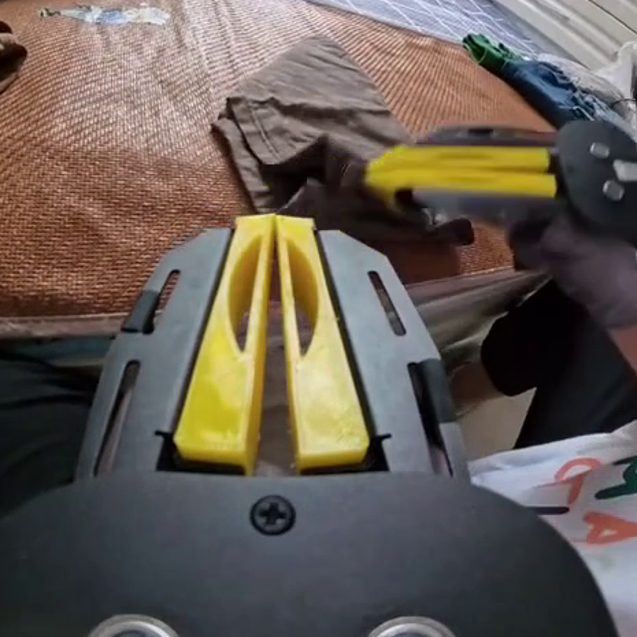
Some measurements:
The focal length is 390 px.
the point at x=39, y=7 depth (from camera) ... 39.2cm.
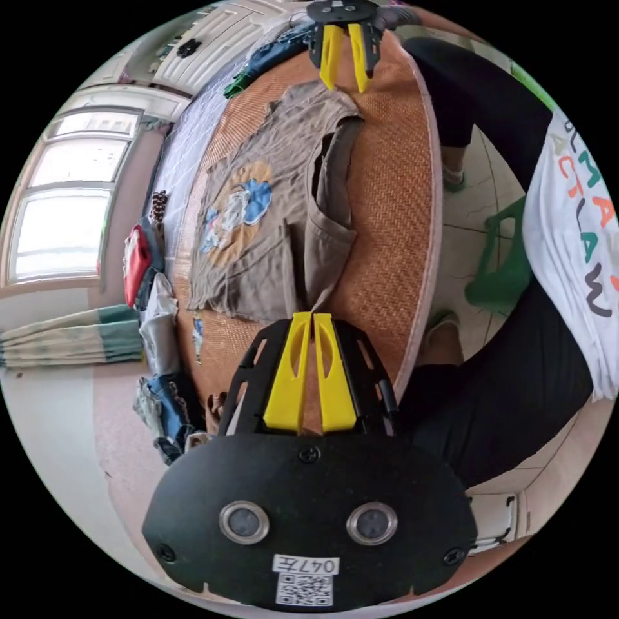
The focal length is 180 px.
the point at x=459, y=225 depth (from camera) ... 63.3cm.
